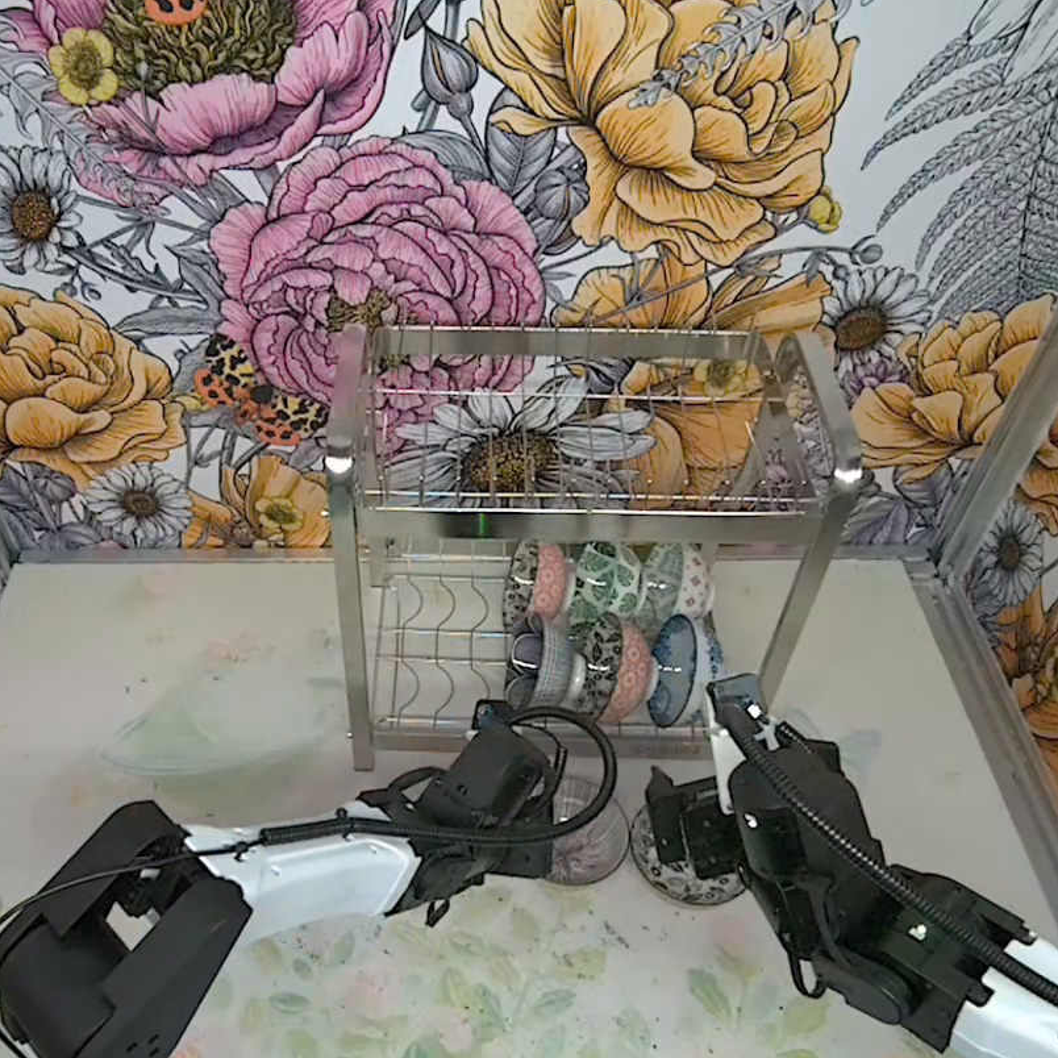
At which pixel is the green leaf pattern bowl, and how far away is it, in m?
(604, 571), 1.128 m
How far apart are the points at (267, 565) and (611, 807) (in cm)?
64.3
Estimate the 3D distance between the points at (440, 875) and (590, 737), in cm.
18.4
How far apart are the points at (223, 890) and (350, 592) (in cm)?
38.3
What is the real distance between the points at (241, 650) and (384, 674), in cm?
17.2
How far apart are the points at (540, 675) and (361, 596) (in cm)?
21.4
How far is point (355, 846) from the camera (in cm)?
62.1
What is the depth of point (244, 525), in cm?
123.7
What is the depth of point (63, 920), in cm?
50.1
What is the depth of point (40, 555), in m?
1.25
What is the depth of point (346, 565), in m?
0.82
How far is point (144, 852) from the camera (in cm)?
50.8
